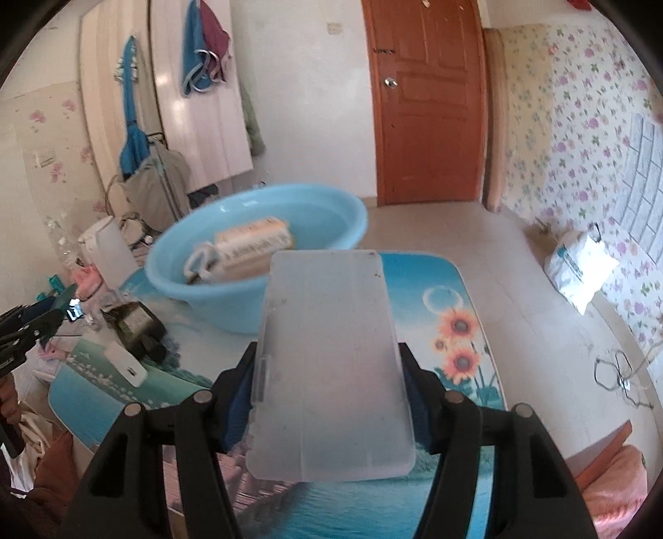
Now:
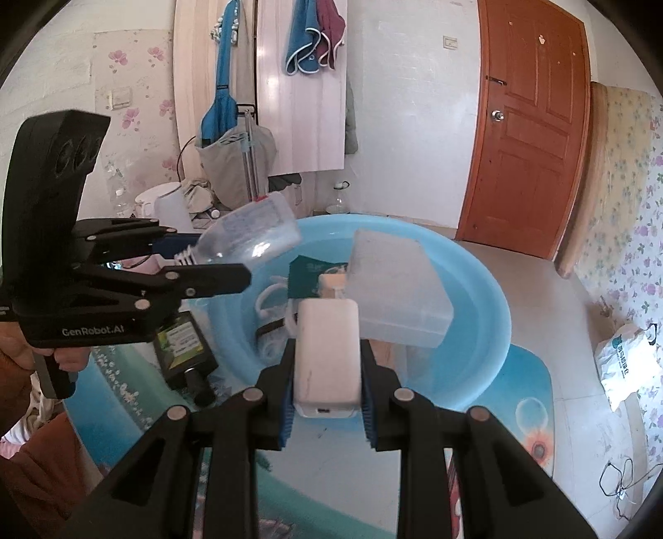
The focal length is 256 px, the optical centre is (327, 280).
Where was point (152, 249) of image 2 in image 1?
moved
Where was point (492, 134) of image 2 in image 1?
[389, 100]
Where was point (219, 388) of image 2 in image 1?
[170, 345]
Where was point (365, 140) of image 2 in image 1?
[270, 138]
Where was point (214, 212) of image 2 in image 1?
[147, 239]
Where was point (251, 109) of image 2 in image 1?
[159, 136]
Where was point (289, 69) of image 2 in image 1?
[186, 92]
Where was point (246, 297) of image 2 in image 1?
[173, 266]
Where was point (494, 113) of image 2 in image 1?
[387, 81]
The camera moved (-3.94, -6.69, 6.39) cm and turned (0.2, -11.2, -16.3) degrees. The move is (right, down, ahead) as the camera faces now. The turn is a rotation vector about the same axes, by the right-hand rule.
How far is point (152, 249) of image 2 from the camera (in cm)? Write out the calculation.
In image 1: it moved, so can't triangulate
Depth by eye ≈ 14.2 cm
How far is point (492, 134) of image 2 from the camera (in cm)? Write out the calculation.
In image 1: (389, 100)
Lens distortion: too large to triangulate
Depth by eye ≈ 97.4 cm
